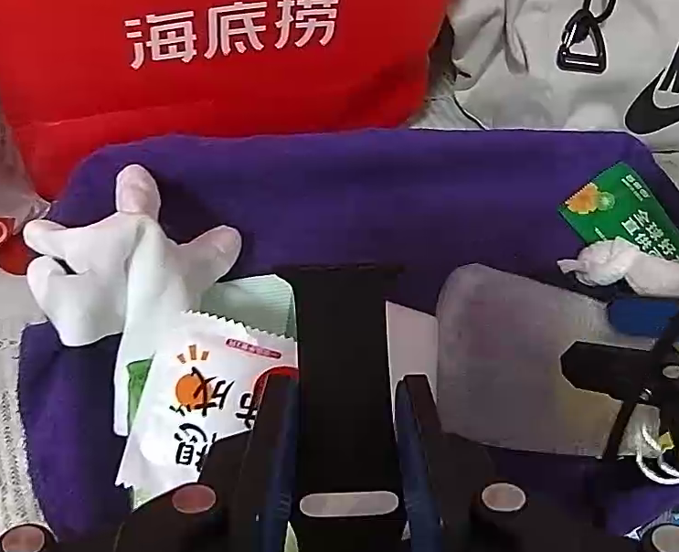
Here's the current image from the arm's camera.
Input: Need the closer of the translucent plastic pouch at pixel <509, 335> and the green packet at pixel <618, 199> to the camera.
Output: The translucent plastic pouch.
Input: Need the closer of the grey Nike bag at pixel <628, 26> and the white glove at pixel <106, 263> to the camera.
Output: The white glove.
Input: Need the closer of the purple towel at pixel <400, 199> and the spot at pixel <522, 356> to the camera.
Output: The spot at pixel <522, 356>.
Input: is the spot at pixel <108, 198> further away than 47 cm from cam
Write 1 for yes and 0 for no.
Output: 0
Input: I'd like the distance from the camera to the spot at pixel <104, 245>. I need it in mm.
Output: 176 mm.
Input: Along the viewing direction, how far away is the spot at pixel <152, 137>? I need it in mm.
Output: 259 mm.
